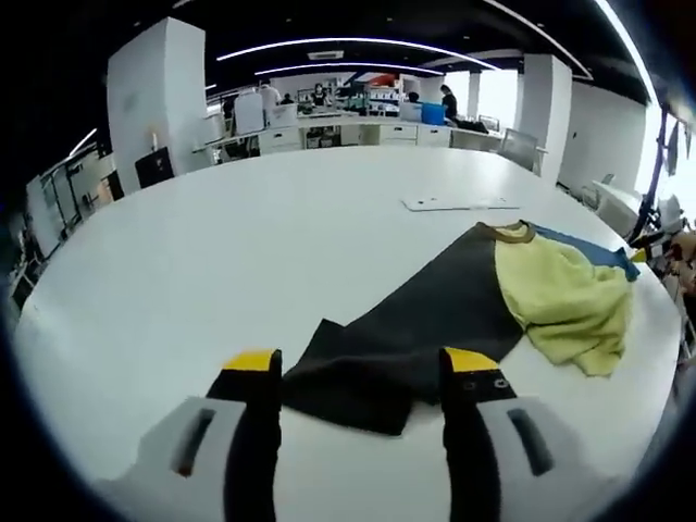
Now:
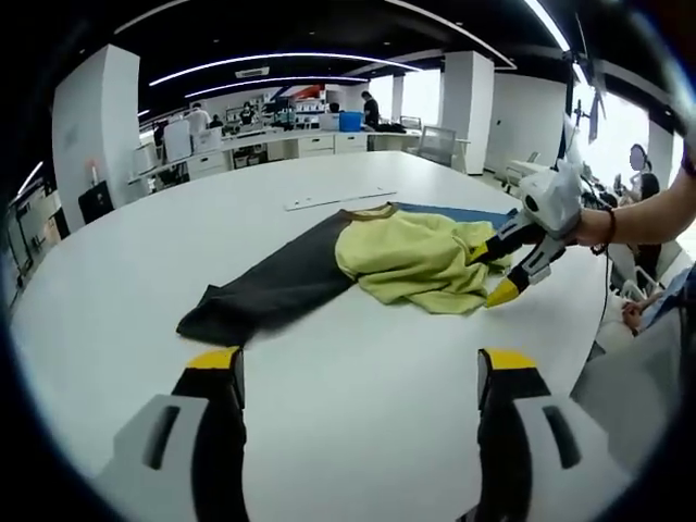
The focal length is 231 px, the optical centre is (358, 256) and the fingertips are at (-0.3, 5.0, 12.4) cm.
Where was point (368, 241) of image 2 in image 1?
[533, 279]
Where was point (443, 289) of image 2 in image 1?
[596, 347]
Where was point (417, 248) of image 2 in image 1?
[591, 299]
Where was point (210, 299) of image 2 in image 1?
[342, 360]
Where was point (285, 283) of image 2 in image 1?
[443, 330]
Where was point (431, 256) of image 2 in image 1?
[602, 310]
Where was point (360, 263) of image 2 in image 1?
[535, 312]
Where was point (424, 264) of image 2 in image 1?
[594, 319]
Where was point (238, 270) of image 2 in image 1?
[364, 295]
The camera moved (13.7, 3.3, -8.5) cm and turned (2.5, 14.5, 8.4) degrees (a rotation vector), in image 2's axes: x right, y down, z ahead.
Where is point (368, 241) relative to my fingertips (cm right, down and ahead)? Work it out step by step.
Same point in image 1: (533, 279)
Lens distortion: too large to triangulate
Depth ≈ 37.0 cm
Right of the camera = (x - centre x) × depth / focal length = (368 - 358) × 37.0 / 231 = 1.6 cm
Down from the camera = (y - centre y) × depth / focal length = (241 - 256) × 37.0 / 231 = -2.4 cm
Offset = (right, down, depth) - fingertips = (1.6, -2.4, 37.0) - (-0.3, 5.0, 12.4) = (1.9, -7.4, 24.6) cm
Between the fingers? no
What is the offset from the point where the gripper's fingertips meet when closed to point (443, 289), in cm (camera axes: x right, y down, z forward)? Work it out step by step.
Same point in image 1: (596, 347)
Lens distortion: too large to triangulate
Depth ≈ 28.3 cm
Right of the camera ≈ 11.0 cm
Down from the camera ≈ 4.3 cm
Offset = (right, down, depth) - fingertips = (11.0, 4.3, 28.3) - (-0.3, 5.0, 12.4) = (11.3, -0.7, 15.9) cm
Between the fingers? no
